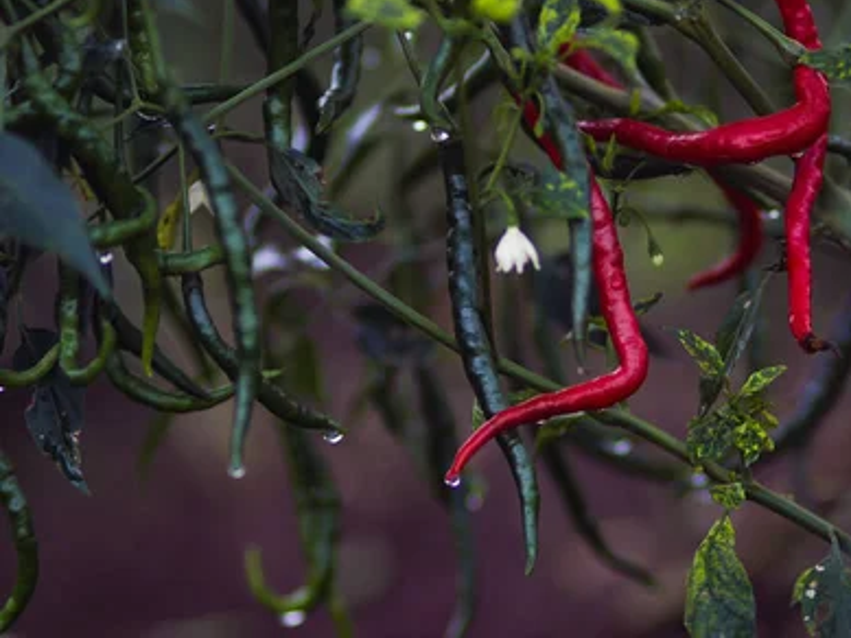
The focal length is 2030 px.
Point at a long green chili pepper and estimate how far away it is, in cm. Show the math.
Position in the image: (480, 335)
Opposite edges: (440, 147), (532, 566)
Size in pixels = √((532 - 440)² + (566 - 147)²) = 429 px
Real size ≈ 14.0 cm
Depth = focal length · real size / size in pixels = 2030 · 14.0 / 429 = 66.2 cm
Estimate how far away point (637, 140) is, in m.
0.698
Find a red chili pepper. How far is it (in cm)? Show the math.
Position in the image: (613, 320)
Opposite edges: (456, 481), (596, 180)
Size in pixels = √((596 - 456)² + (481 - 180)²) = 332 px
Real size ≈ 10.9 cm
Depth = focal length · real size / size in pixels = 2030 · 10.9 / 332 = 66.6 cm
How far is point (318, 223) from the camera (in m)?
0.664
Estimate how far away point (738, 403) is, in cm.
70.1
